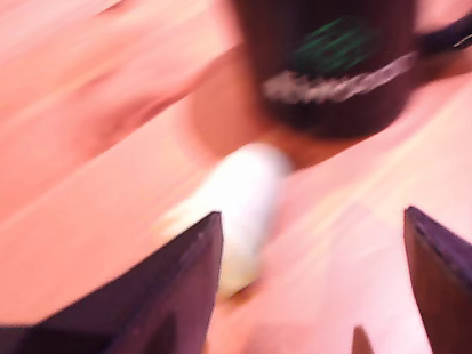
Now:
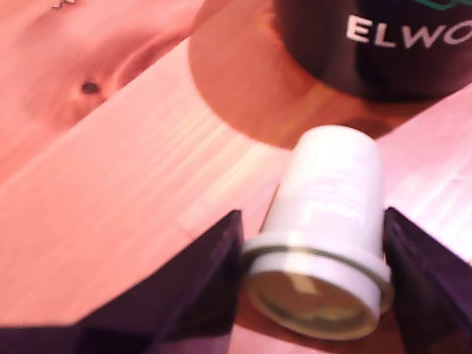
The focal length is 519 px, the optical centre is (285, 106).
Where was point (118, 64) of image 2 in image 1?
[132, 116]
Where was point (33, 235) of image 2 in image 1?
[58, 229]
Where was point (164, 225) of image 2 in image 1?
[146, 225]
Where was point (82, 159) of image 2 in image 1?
[98, 179]
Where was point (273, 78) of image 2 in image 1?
[239, 125]
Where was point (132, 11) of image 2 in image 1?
[147, 80]
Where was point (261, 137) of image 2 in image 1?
hidden
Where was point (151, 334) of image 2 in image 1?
on the gripper
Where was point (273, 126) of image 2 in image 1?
hidden
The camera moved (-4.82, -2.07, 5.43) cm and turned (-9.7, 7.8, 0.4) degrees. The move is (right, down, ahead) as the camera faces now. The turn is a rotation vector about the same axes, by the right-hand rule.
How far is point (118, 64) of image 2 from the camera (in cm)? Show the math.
In image 1: (132, 116)
Lens distortion: small
Corrected for the turn = (132, 116) rotated by (9.7, -7.8, -0.4) degrees = (49, 27)
Parallax in x = 49 - 118 = -69 px
Pixels from centre = 49 - 285 = -236 px
Depth = (focal length * move right - pixels from centre * move ahead) / parallax = (519 * (-4.82) - (-236) * 5.43) / (-69) = (-2501.58 - (-1281.48)) / (-69) = -1220.1 / (-69) = 17.7 cm
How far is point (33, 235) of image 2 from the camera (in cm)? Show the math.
In image 1: (58, 229)
Lens distortion: small
Corrected for the turn = (58, 229) rotated by (9.7, -7.8, -0.4) degrees = (-24, 146)
Parallax in y = 146 - 235 = -89 px
Pixels from centre = 146 - 106 = 40 px
Depth = (focal length * move down - pixels from centre * move ahead) / parallax = (519 * (-2.07) - 40 * 5.43) / (-89) = (-1074.33 - 217.2) / (-89) = -1291.53 / (-89) = 14.5 cm
